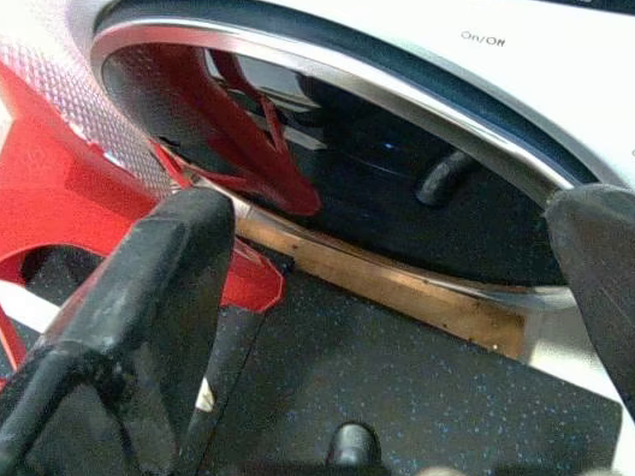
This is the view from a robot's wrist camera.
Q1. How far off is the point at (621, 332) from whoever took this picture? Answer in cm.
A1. That's 7.8 cm.

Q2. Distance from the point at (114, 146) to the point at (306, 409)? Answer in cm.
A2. That's roughly 42.3 cm.

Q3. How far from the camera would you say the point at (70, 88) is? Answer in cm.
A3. It's about 42.6 cm away.

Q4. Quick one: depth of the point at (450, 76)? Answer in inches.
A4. 8.4 in or so.

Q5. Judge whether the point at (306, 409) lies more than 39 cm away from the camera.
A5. yes

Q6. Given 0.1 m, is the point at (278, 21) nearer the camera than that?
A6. no

